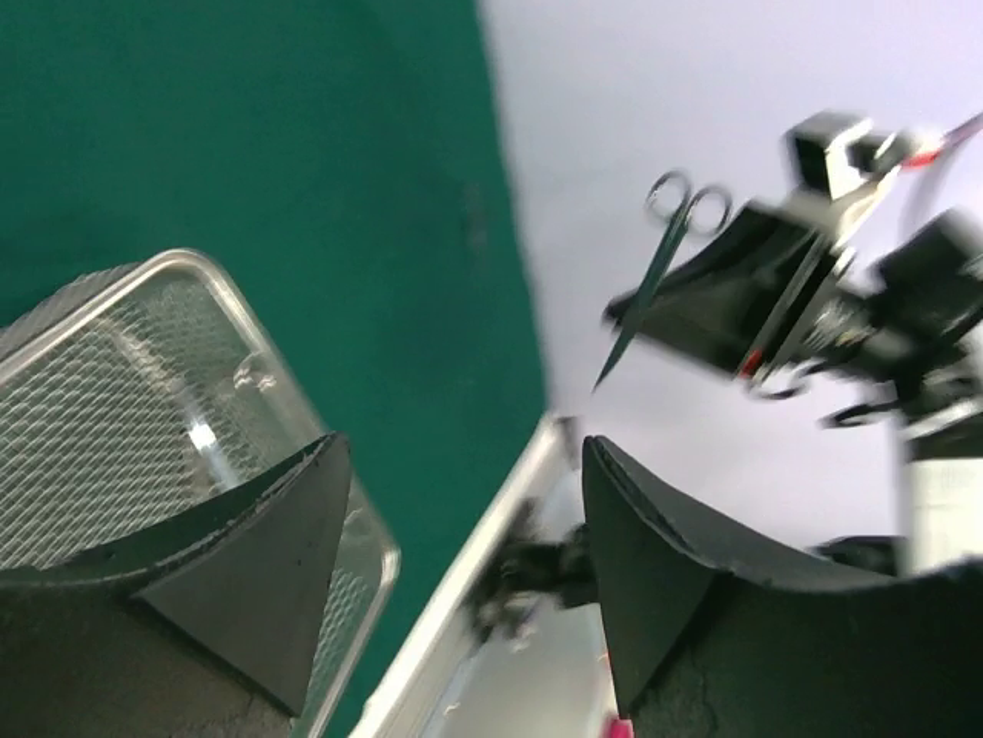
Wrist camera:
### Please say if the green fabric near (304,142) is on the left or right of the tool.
Left

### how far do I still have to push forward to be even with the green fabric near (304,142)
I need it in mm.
317 millimeters

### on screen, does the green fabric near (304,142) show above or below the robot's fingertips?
Above

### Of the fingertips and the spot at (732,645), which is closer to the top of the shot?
The fingertips

